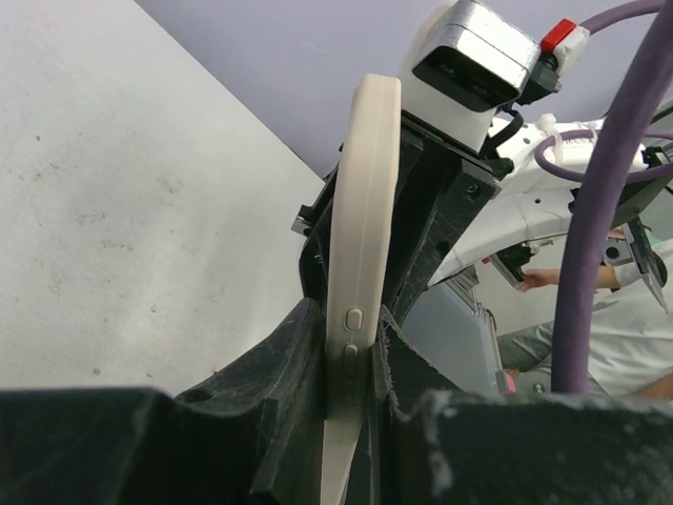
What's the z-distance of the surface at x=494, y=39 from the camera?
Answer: 177 mm
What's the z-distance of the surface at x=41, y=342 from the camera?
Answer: 344 mm
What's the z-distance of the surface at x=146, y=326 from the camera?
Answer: 414 mm
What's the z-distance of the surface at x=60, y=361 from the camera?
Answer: 347 mm
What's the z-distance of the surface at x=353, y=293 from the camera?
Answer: 99 mm
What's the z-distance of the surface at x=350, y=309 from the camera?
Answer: 100 mm
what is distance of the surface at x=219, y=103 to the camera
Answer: 670 mm
